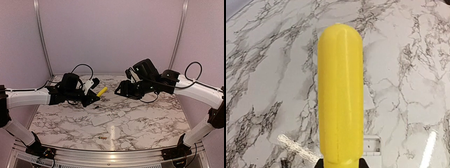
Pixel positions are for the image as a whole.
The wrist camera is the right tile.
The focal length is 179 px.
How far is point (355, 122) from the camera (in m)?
0.066
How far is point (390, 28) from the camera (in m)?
0.424
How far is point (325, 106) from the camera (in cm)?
6.7
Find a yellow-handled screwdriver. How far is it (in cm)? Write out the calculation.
Location: (339, 112)
Edge pixels: (318, 110), (363, 109)
Size in the image = √((363 - 318)² + (110 - 109)²) = 45 px
Actual size ≈ 1.8 cm
Depth = focal length × actual size / size in the image = 179 × 1.8 / 45 = 7.2 cm
